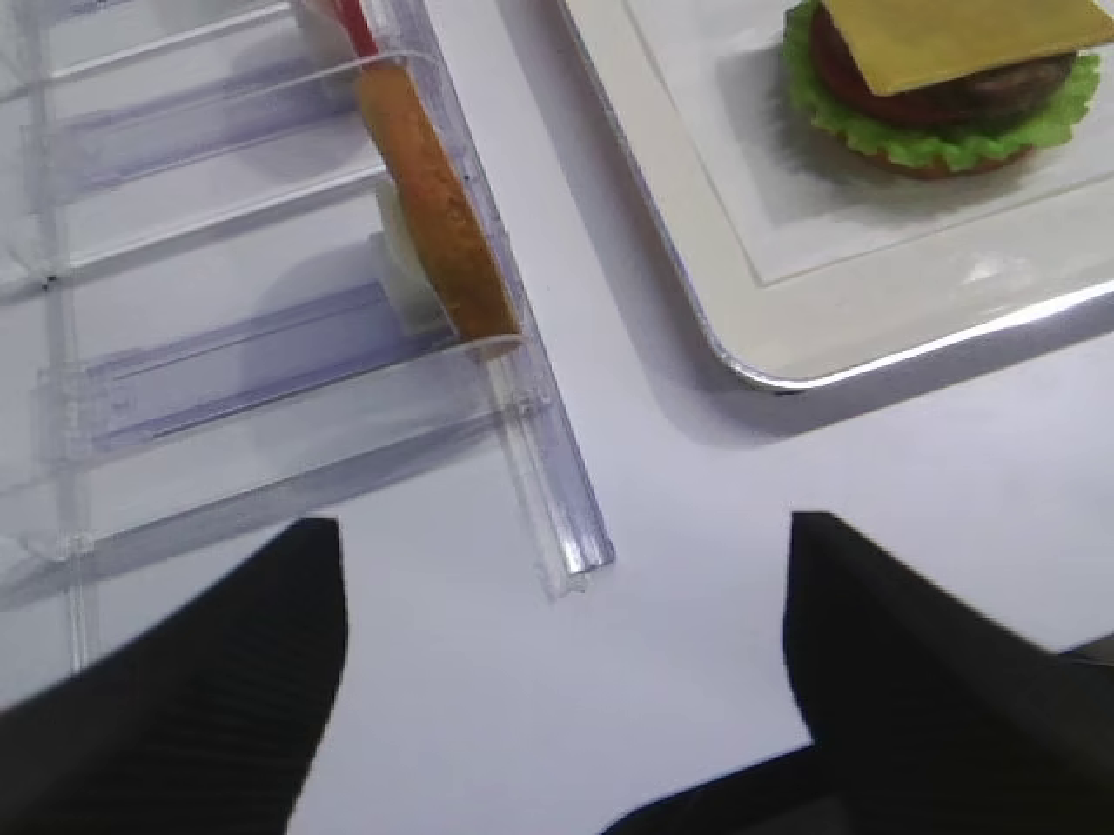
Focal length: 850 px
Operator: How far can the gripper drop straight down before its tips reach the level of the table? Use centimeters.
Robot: The tips are 16.5 cm up.
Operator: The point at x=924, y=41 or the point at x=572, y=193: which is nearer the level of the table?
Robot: The point at x=572, y=193 is lower.
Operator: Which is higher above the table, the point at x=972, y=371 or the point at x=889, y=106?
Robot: It's the point at x=889, y=106.
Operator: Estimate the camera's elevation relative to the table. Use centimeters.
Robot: It's 28.6 cm up.
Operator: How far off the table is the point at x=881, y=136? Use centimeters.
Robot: Its height is 2.7 cm.
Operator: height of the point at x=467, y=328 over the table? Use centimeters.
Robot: Its height is 5.7 cm.
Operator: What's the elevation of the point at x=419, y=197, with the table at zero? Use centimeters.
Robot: It's 9.3 cm up.
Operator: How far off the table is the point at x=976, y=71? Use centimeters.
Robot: It's 5.0 cm up.
